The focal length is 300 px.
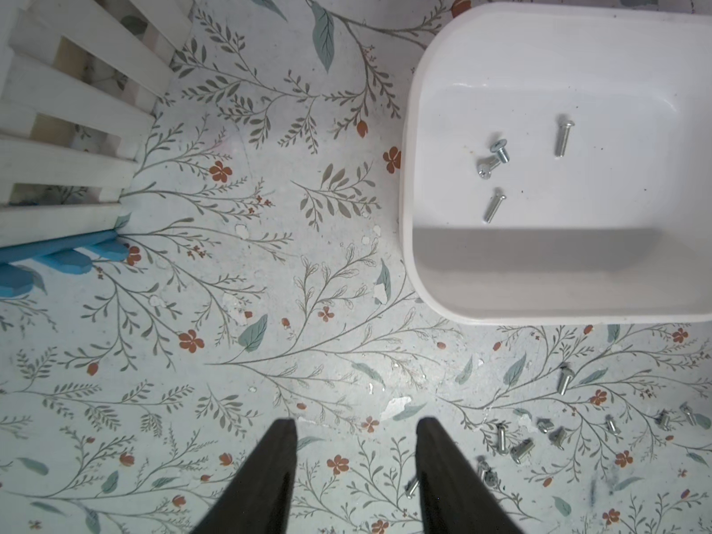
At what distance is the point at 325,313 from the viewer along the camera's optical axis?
246 millimetres

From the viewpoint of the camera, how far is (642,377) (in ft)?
0.871

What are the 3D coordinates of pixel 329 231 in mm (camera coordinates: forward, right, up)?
(234, -20, 26)

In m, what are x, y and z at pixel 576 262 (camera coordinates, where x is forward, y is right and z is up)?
(0.239, 0.179, 0.003)

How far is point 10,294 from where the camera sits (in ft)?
0.477

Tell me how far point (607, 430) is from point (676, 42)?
28.9 centimetres

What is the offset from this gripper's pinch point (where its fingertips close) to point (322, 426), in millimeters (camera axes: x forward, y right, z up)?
(169, -32, -81)

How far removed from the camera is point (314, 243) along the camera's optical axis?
23.5cm

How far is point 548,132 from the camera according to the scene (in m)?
0.216

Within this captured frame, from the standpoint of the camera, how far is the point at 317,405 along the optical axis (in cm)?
26.1

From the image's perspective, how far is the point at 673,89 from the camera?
0.681 ft

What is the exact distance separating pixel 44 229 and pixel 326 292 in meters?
0.167

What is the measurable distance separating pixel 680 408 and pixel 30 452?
1.899 ft

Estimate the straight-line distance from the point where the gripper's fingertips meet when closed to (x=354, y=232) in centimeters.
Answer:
15.8

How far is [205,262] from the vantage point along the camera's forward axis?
23.5 centimetres

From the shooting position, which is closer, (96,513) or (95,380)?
(95,380)

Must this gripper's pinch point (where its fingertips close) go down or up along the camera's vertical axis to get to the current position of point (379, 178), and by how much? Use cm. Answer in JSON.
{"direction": "up", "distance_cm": 11.3}

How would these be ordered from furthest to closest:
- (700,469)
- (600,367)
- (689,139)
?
(700,469)
(600,367)
(689,139)

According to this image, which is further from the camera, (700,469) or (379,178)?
(700,469)

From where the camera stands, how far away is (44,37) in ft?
0.408

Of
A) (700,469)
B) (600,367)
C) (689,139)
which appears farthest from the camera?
(700,469)

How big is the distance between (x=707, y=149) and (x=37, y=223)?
443 millimetres

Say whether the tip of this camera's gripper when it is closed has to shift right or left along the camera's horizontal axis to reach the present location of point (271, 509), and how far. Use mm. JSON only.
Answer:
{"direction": "left", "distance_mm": 23}

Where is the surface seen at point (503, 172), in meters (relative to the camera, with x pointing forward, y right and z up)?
(0.222, 0.110, 0.066)

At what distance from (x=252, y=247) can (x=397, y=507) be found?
0.260 m

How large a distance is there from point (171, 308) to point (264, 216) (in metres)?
0.101

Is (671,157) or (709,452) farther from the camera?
(709,452)
